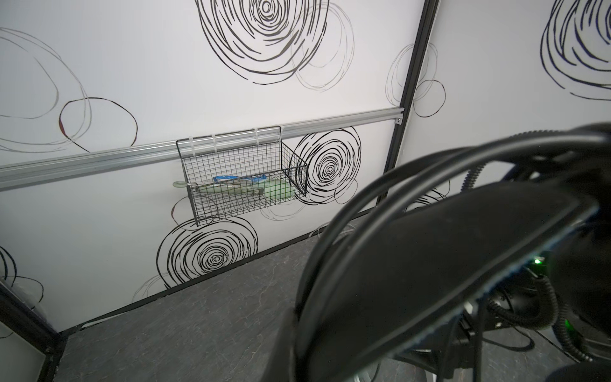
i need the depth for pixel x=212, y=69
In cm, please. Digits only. 48
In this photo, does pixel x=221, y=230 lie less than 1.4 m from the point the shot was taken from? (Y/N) Y
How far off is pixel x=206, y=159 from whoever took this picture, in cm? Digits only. 54
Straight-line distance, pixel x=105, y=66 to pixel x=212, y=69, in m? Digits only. 0.19
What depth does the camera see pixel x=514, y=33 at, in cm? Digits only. 53
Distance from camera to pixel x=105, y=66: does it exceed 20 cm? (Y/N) Y
